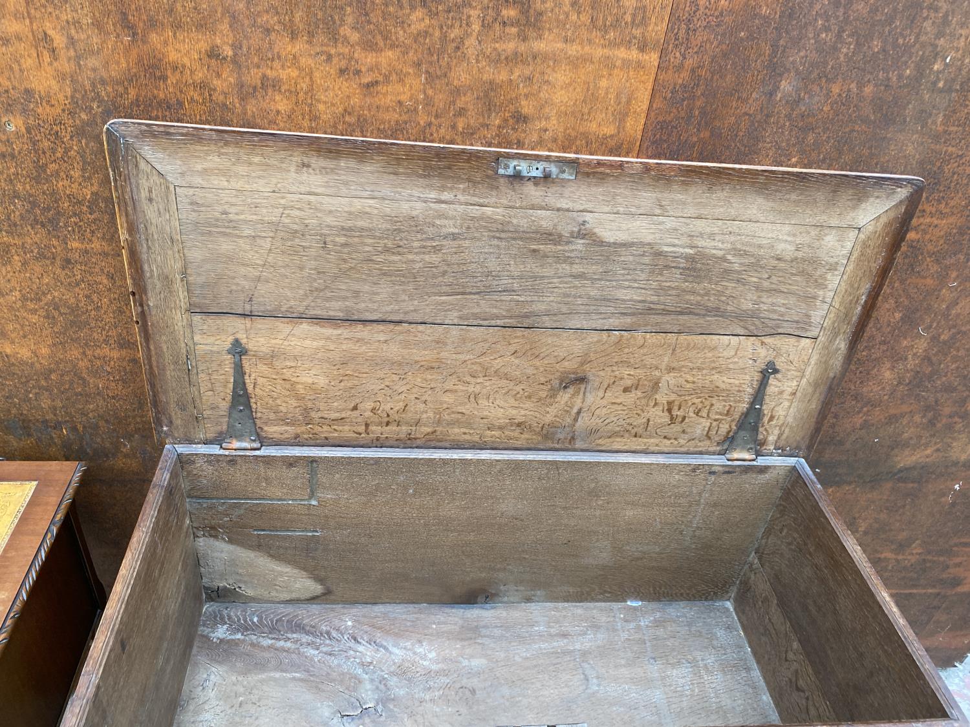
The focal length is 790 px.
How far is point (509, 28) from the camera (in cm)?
114.4
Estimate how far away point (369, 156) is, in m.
1.045
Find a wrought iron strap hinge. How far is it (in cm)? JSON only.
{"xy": [240, 407], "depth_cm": 121.2}
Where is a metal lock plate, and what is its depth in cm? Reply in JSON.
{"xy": [537, 168], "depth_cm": 107.3}
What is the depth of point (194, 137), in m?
1.010
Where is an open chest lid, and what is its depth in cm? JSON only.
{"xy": [489, 289], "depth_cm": 116.3}
